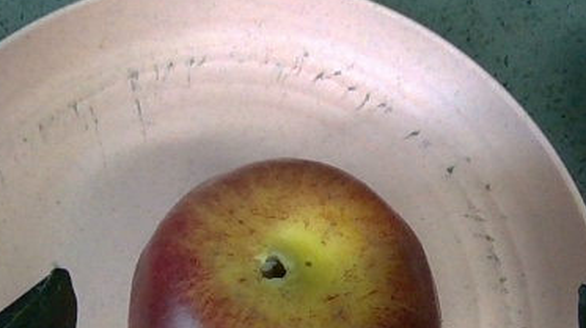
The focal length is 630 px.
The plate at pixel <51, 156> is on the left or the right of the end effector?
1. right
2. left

2.

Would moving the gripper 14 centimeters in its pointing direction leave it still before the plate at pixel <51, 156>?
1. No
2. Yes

1.

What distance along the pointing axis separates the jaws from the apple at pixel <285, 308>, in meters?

0.018 meters.

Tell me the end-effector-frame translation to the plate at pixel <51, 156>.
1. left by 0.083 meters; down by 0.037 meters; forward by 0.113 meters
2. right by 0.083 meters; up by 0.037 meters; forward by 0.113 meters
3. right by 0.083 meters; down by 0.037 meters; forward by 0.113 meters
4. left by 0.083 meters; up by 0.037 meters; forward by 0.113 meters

1.

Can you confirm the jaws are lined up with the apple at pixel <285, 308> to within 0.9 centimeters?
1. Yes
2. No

2.

